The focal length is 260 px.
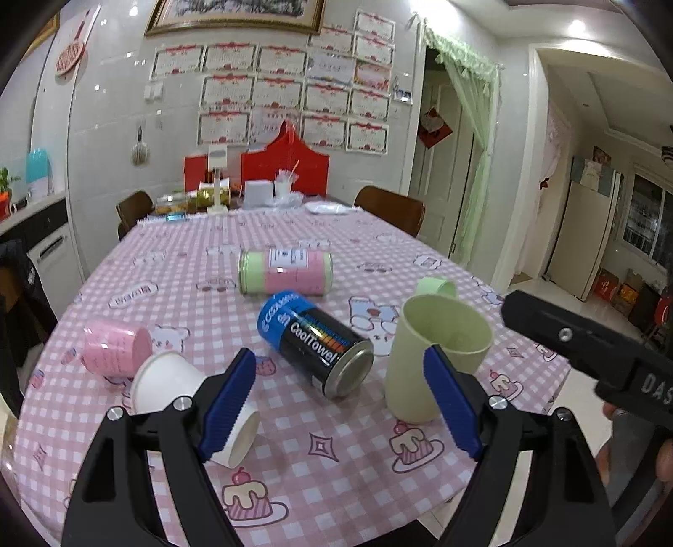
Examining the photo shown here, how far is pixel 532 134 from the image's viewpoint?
4.674 ft

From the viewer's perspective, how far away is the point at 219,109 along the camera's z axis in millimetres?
996

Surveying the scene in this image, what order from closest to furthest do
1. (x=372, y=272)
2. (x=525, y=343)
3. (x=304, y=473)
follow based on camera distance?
(x=304, y=473), (x=525, y=343), (x=372, y=272)

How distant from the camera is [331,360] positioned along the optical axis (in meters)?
0.21

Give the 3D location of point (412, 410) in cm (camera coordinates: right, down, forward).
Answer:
(6.4, 11.1, 19.8)

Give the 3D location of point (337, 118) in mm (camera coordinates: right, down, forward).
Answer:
(-5, -925, 1265)

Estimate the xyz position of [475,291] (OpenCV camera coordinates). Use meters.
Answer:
(0.278, 0.020, 0.475)

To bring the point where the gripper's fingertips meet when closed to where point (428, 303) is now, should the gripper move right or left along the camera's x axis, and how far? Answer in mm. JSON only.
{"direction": "right", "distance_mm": 80}

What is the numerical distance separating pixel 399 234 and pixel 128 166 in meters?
1.35

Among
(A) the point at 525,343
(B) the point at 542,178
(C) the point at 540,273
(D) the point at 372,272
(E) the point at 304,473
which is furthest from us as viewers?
(C) the point at 540,273

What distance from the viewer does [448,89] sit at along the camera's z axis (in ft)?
5.86

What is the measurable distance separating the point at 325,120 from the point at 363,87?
334 millimetres

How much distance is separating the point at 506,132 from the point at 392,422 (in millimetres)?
2471

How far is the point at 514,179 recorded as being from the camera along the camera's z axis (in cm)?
171.3

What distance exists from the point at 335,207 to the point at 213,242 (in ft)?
1.54

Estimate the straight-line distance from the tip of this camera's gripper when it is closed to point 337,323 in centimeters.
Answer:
11.0

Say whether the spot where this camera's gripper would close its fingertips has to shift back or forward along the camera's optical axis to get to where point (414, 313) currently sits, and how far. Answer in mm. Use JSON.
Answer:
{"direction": "forward", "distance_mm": 86}

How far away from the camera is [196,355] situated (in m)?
0.26

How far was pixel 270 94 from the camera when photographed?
1.06 m

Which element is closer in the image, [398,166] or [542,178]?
[398,166]

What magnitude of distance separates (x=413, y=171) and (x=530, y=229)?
1.33m

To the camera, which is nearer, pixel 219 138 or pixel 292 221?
pixel 292 221

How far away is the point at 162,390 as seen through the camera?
14.1cm

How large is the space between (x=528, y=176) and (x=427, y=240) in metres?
1.21

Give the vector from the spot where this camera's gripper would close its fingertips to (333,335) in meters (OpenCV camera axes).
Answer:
(-0.004, 0.012, 0.092)

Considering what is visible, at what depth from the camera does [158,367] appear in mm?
152

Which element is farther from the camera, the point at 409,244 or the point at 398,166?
the point at 398,166
